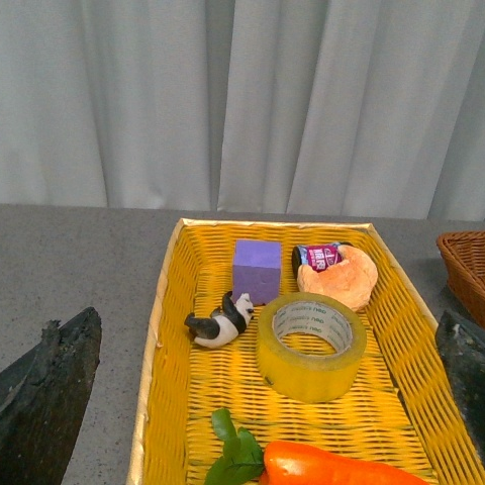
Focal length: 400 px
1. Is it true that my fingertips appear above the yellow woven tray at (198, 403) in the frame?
yes
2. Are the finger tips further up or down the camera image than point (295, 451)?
up
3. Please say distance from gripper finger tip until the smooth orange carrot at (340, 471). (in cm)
26.8
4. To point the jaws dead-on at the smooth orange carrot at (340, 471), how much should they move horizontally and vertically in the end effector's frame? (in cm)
7.6 right and 23.6 down
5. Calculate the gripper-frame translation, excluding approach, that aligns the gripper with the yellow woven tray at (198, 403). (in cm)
3.8 left and 25.2 down
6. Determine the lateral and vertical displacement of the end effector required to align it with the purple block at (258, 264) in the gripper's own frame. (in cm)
2.6 right and 18.6 down
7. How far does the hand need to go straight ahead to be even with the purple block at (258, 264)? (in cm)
32.4
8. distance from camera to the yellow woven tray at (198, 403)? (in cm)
38.3
